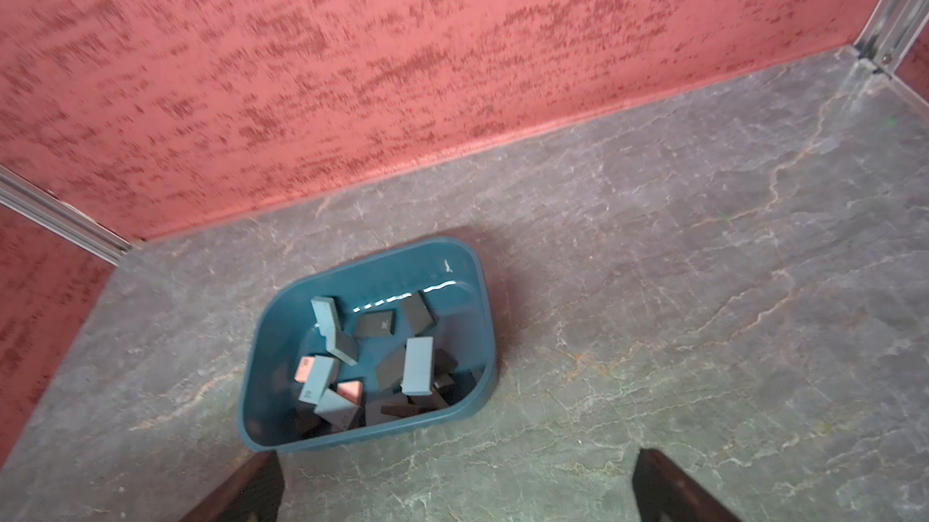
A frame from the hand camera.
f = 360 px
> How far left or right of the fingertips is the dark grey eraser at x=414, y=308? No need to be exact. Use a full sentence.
The TCP must translate sideways to align with the dark grey eraser at x=414, y=308, by 48 millimeters to the left.
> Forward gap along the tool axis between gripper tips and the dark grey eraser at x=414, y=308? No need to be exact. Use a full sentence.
To be level with the dark grey eraser at x=414, y=308, the gripper must still advance 272 millimeters.
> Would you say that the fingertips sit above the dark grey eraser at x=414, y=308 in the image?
No.
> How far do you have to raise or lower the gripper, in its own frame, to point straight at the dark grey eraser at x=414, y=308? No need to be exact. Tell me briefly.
It's 123 millimeters down.
